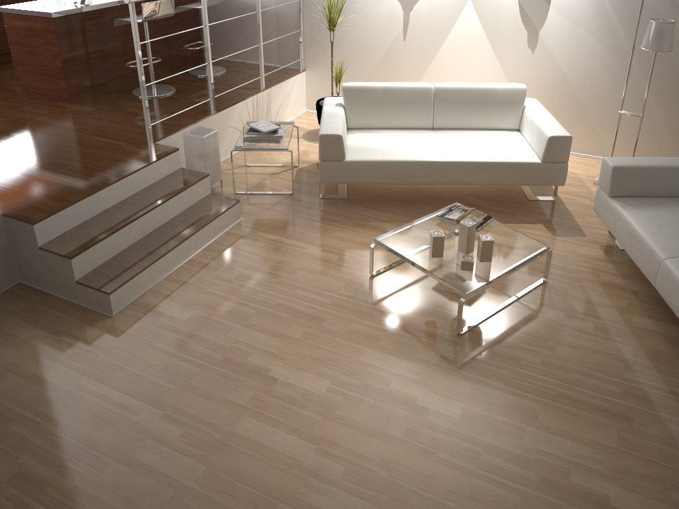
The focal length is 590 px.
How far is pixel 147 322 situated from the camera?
3.25 m

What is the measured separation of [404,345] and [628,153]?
316cm

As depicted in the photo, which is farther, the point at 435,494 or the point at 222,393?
the point at 222,393

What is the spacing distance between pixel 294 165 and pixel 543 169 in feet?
6.59

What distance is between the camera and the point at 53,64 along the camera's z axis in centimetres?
485

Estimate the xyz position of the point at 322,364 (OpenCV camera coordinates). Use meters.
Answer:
(-0.08, 0.53, 2.98)

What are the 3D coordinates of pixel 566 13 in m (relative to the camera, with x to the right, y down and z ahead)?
(1.88, -1.98, 4.63)

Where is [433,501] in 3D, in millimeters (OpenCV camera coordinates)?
(349, 911, 2378)

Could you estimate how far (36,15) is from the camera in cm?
464

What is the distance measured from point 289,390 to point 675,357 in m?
1.90

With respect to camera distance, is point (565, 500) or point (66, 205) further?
point (66, 205)

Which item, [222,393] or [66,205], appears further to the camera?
[66,205]

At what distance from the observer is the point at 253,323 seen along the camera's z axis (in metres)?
3.24

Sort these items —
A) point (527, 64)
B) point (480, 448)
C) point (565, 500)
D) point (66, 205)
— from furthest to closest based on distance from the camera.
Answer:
point (527, 64)
point (66, 205)
point (480, 448)
point (565, 500)

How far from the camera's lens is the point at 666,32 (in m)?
3.85

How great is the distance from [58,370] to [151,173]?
4.88 feet

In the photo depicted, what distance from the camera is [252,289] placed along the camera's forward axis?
3.49 meters

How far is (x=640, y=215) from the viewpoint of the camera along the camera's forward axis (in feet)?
11.2

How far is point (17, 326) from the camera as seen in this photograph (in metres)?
3.22

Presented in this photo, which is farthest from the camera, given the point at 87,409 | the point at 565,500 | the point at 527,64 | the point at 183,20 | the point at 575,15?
the point at 183,20

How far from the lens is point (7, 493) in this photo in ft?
7.88

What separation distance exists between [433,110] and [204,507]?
3.26 meters

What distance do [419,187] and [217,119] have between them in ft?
5.86
